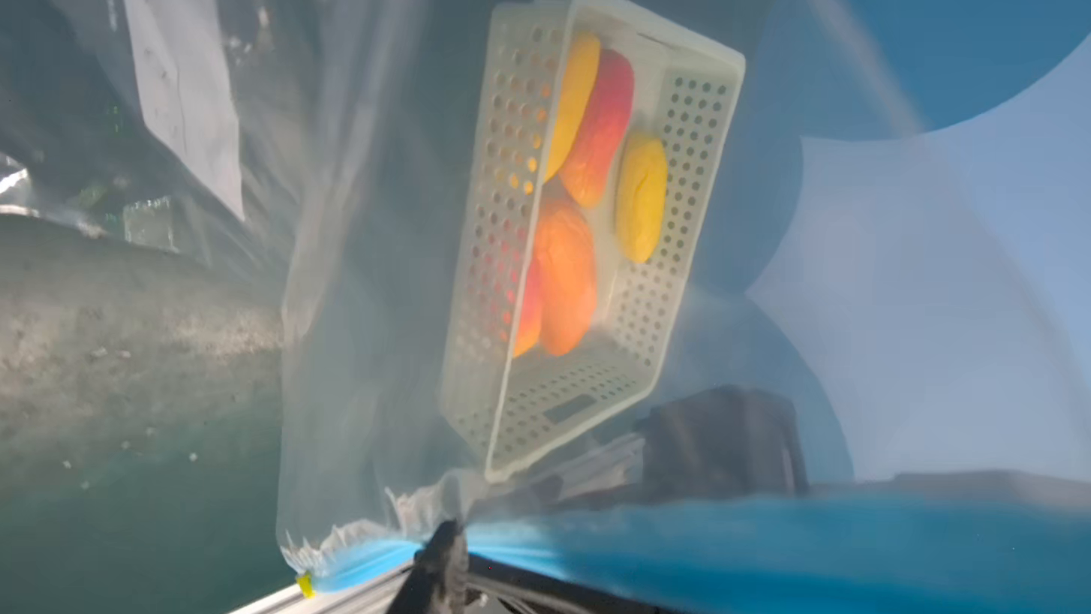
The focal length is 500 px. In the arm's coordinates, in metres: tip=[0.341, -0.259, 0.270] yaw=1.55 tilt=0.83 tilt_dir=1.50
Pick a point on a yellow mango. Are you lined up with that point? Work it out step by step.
Yellow mango: at (641, 193)
Spot straight below the gripper: (174, 173)
Gap right in the picture: about 0.315 m
Gap up in the picture: about -0.095 m
Picture right, in the arm's axes = (cos(yaw), sin(yaw)) = (cos(1.55), sin(1.55)) = (0.021, 1.000)
Picture up, in the arm's axes = (-sin(yaw), cos(yaw)) = (-1.000, 0.021)
Move = gap right * picture right + gap up * picture up = 0.315 * (0.021, 1.000) + (-0.095) * (-1.000, 0.021) = (0.102, 0.313) m
Goal = tip + move = (0.341, -0.259) + (0.102, 0.313) = (0.443, 0.054) m
Distance to move = sqrt(0.102^2 + 0.313^2) = 0.329 m
Lined up (within 0.02 m)? 0.329 >= 0.02, so no
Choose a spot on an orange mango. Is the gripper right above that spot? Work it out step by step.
Orange mango: at (581, 177)
Spot straight below the gripper: (174, 173)
Gap right in the picture: about 0.244 m
Gap up in the picture: about -0.063 m
Picture right, in the arm's axes = (cos(yaw), sin(yaw)) = (cos(1.55), sin(1.55)) = (0.021, 1.000)
Picture up, in the arm's axes = (-sin(yaw), cos(yaw)) = (-1.000, 0.021)
Move = gap right * picture right + gap up * picture up = 0.244 * (0.021, 1.000) + (-0.063) * (-1.000, 0.021) = (0.068, 0.243) m
Goal = tip + move = (0.341, -0.259) + (0.068, 0.243) = (0.409, -0.016) m
Distance to move = sqrt(0.068^2 + 0.243^2) = 0.252 m
Lined up (within 0.02 m)? 0.252 >= 0.02, so no
